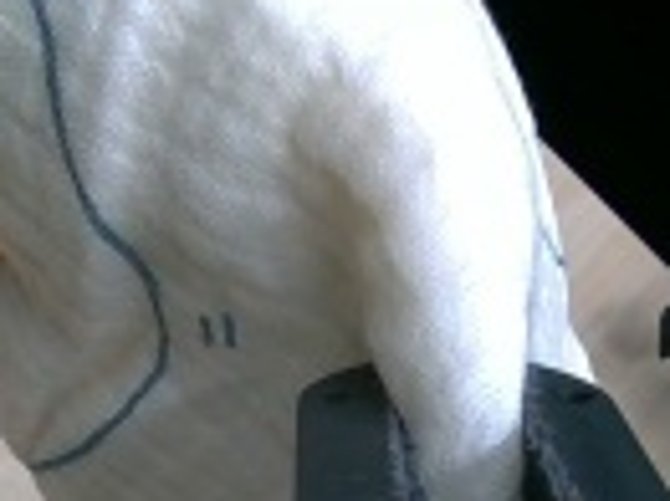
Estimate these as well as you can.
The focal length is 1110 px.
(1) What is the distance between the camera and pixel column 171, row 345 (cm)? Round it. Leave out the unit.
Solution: 12
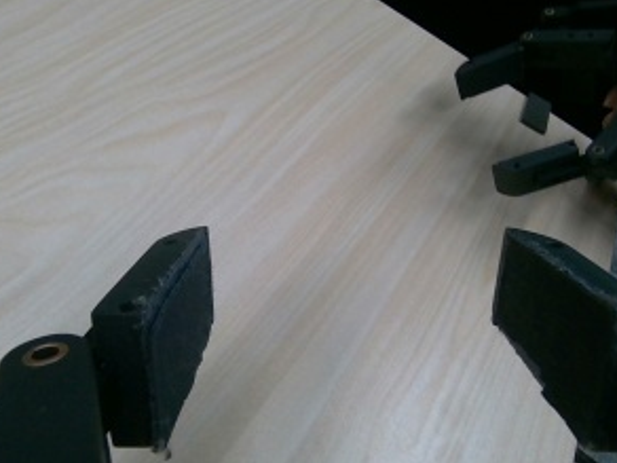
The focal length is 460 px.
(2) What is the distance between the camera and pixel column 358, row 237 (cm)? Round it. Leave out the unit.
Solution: 24
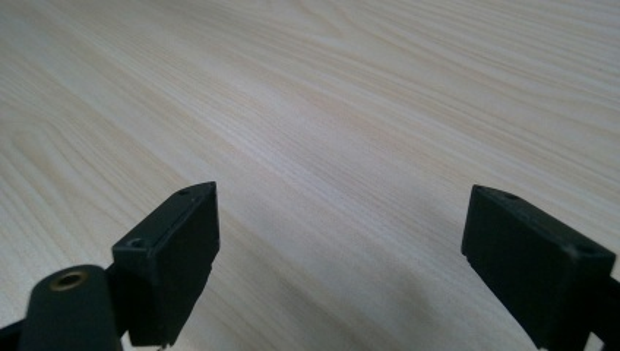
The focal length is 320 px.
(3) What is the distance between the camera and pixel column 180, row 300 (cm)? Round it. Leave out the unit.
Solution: 7
